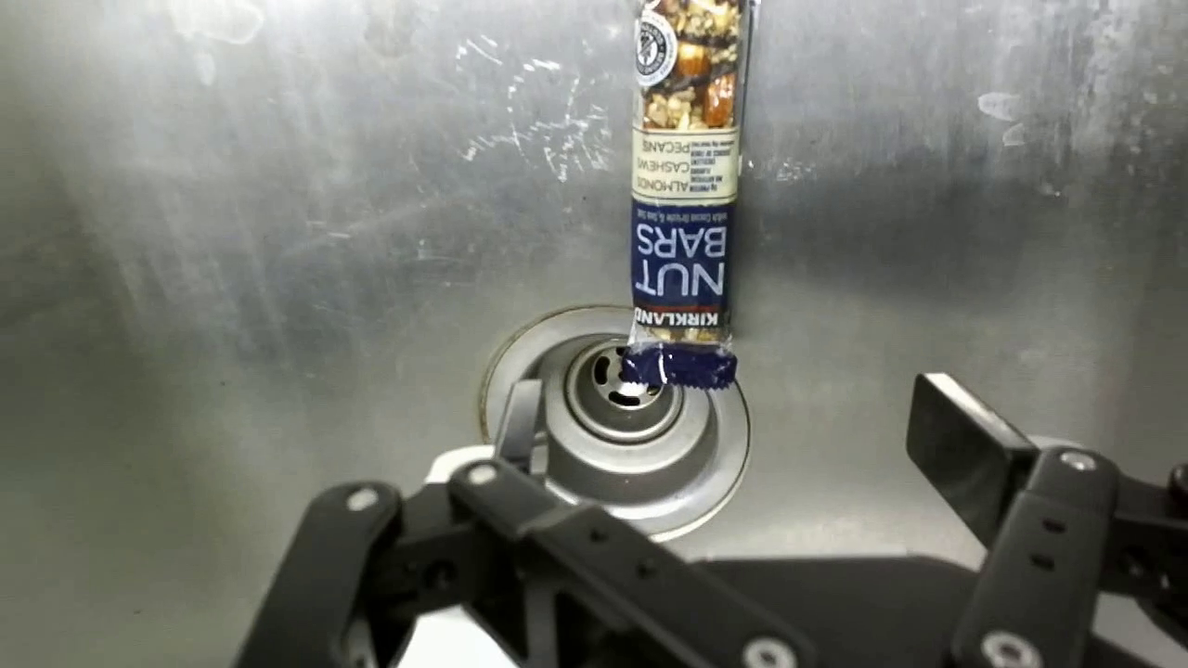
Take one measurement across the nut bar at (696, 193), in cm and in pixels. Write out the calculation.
True size ≈ 3.4 cm
Endpoints: (631, 191), (737, 195)
Size in the image = sqrt((737 - 631)^2 + (195 - 191)^2) = 106 px
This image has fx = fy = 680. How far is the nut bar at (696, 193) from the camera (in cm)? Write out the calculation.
Distance = focal length * true size / size in the image = 680 * 3.4 / 106 = 21.8 cm
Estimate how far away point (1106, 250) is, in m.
0.22
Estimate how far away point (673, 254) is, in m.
0.23
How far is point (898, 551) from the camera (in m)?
0.28
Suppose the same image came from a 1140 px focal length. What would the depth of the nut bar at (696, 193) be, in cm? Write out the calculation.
Distance = focal length * true size / size in the image = 1140 * 3.4 / 106 = 36.6 cm
